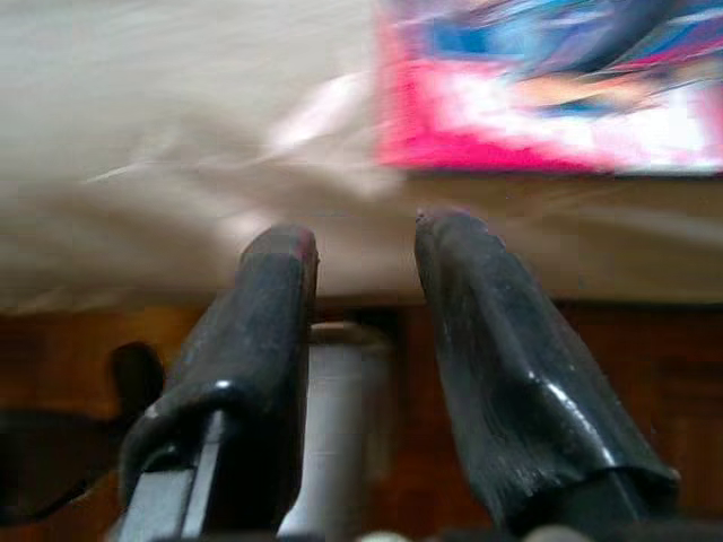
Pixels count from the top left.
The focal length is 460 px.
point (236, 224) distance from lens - 24.4 centimeters
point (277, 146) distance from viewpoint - 23.0 centimeters
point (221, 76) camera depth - 23.2 centimeters
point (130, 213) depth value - 24.8 centimeters
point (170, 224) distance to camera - 24.8 centimeters
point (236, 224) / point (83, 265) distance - 10.4 centimeters
